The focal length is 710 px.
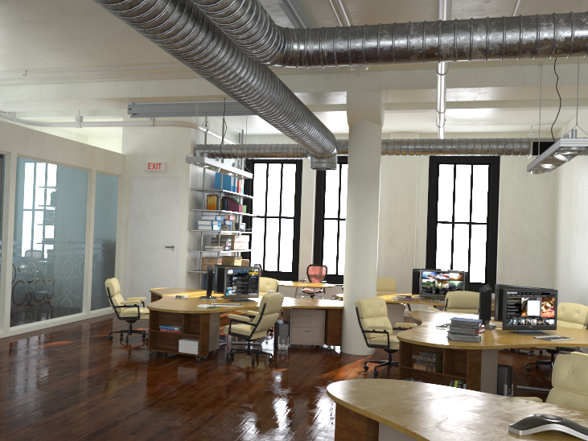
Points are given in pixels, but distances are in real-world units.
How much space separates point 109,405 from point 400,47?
4507mm

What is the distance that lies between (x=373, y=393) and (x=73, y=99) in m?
9.04

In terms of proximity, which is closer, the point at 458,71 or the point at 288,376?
the point at 288,376

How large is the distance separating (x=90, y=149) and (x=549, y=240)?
10.6 m

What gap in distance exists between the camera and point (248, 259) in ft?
60.4

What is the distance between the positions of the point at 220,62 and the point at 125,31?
10.7 feet

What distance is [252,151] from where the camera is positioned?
15.3 m

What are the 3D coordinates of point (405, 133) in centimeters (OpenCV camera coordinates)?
(264, -211, 1790)

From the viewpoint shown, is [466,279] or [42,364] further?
[466,279]

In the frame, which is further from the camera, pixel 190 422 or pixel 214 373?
pixel 214 373

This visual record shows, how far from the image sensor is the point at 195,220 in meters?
15.8

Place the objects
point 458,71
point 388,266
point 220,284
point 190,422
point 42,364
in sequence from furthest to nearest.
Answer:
point 388,266 → point 220,284 → point 458,71 → point 42,364 → point 190,422

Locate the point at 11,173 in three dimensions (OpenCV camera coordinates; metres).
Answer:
(-4.60, -0.77, 11.14)

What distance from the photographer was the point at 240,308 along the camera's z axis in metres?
10.7

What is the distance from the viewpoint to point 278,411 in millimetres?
7557

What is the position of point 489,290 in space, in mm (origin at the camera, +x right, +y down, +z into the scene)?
(2527, 927, 9923)

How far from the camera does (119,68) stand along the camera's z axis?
11094mm

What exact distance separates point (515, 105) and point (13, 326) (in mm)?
9666

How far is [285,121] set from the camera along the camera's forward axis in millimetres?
9581

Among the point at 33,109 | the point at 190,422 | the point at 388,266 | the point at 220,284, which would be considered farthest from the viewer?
the point at 388,266

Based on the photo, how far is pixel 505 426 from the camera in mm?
4631

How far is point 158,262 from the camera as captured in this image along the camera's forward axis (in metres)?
15.4

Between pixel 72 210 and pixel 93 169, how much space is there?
1.09 m
